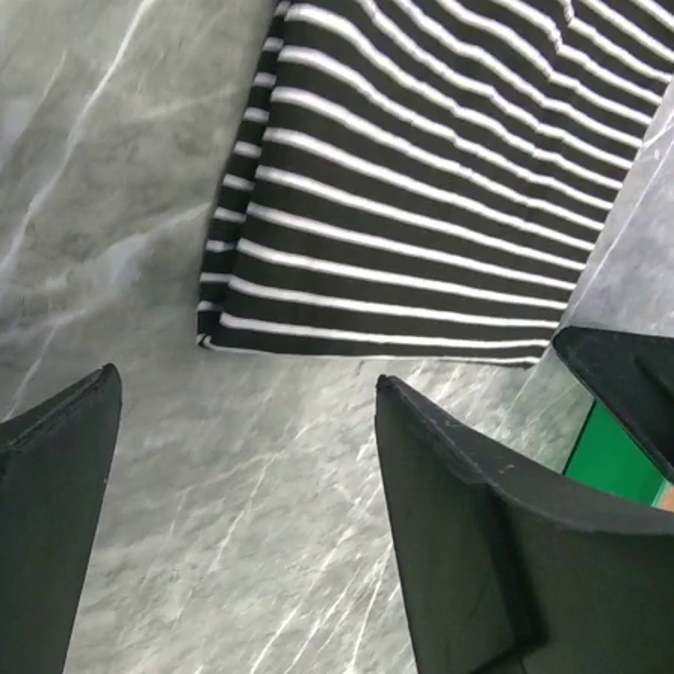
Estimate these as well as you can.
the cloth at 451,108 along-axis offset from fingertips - 9cm.
